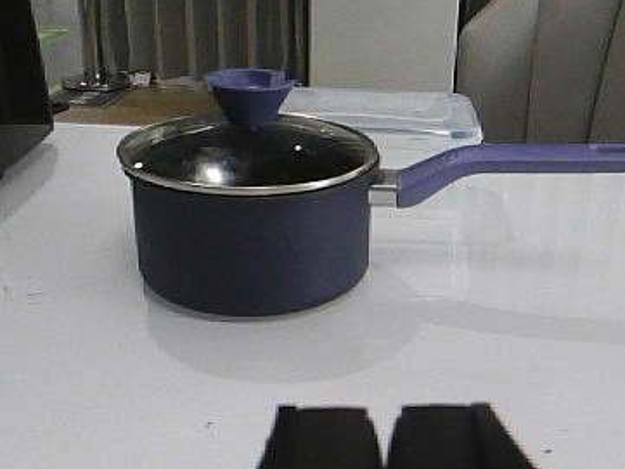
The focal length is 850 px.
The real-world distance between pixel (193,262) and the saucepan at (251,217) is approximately 52 millimeters.
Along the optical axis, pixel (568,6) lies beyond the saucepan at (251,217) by 1061 millimeters.
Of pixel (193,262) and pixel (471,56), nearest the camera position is pixel (193,262).
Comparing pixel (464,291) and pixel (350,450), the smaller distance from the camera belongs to pixel (350,450).
